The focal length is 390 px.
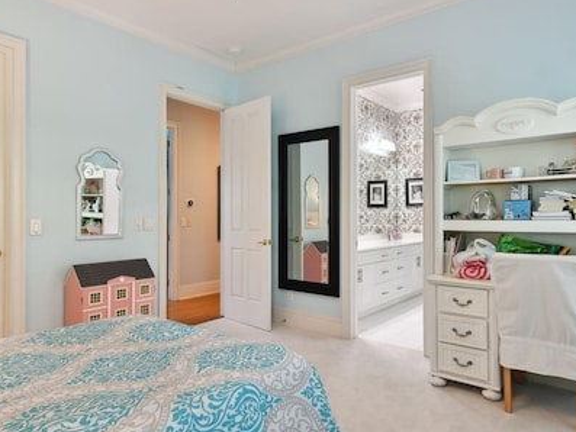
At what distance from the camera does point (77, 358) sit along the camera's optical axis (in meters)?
1.46

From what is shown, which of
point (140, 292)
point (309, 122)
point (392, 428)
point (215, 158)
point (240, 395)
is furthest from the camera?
point (215, 158)

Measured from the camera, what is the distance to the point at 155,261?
12.2 ft

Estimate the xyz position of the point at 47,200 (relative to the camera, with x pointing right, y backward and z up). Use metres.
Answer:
(-1.81, -3.04, 0.12)

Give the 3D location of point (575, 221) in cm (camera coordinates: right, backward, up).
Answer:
(175, -228, -3)

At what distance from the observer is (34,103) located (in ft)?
9.76

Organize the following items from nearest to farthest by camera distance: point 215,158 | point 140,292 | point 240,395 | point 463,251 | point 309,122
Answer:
point 240,395 → point 463,251 → point 140,292 → point 309,122 → point 215,158

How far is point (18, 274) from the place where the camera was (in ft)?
9.43

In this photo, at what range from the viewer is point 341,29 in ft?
11.6

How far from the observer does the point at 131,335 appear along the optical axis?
168cm

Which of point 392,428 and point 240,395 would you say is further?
point 392,428

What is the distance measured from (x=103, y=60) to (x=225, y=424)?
3280mm

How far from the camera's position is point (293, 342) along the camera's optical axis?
11.6ft

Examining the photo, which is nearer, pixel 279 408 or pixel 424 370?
pixel 279 408

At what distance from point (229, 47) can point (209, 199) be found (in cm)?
237

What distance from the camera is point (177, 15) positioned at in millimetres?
3358

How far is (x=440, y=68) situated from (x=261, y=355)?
2688 mm

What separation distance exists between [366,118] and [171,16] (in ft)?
8.91

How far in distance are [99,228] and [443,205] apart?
109 inches

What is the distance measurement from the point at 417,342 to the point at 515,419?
1.34m

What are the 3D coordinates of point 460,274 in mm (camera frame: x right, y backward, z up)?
(1175, -2582, -396)

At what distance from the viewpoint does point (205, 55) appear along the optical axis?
413 cm
